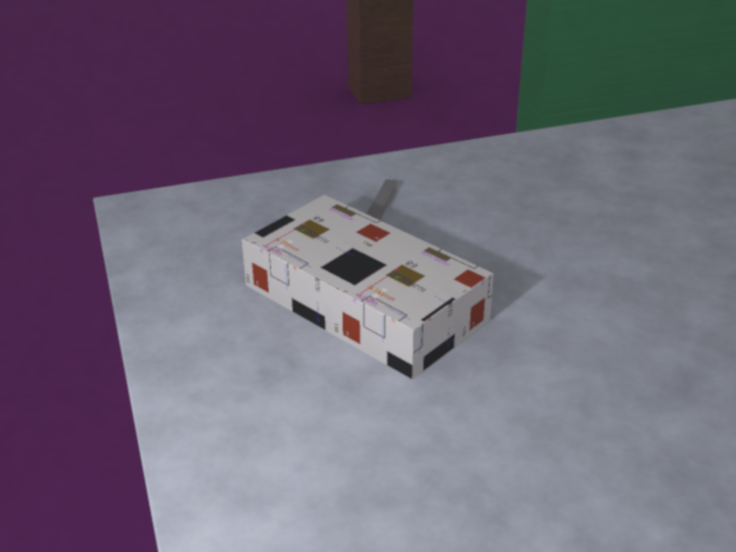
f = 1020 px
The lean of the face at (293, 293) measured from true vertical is 0 degrees.
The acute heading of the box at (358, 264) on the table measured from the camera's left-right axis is 42 degrees.
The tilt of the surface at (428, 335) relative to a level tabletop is 90 degrees.
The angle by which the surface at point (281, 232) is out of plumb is 90 degrees.
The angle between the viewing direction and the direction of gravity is 55 degrees.
